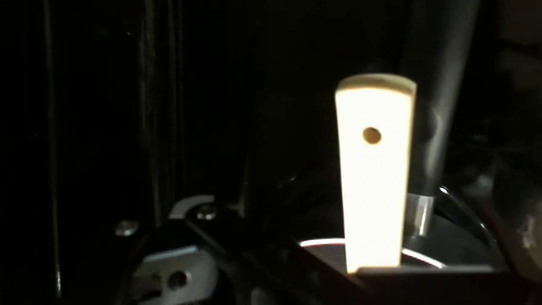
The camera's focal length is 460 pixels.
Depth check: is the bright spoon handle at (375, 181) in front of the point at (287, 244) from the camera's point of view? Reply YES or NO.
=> NO
